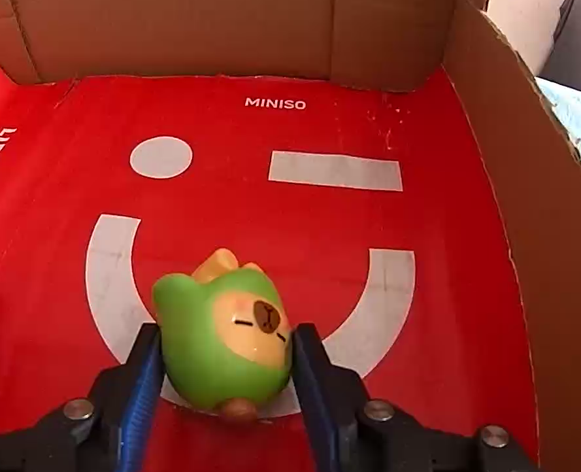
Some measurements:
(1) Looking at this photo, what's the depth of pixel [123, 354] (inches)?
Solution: Roughly 5.2 in.
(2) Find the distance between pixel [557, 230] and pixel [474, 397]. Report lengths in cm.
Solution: Roughly 6.1 cm.
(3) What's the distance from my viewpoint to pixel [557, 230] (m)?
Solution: Roughly 0.104 m.
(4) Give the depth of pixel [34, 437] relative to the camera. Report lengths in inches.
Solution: Roughly 2.3 in.
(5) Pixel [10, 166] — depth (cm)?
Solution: Roughly 18.7 cm.
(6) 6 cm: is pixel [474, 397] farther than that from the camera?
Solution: Yep.
